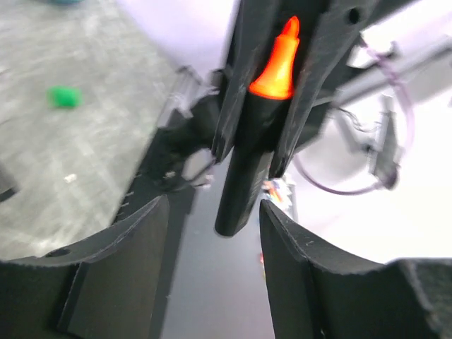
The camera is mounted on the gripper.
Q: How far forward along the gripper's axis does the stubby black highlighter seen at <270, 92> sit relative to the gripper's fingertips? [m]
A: 0.010 m
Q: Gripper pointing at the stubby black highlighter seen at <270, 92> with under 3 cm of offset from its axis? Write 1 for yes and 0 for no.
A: 0
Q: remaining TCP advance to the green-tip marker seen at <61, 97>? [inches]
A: 8.9 in
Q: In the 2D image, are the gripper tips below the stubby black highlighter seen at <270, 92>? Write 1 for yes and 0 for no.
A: 1
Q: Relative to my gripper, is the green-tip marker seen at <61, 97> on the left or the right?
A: left
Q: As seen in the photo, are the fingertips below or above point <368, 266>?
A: above
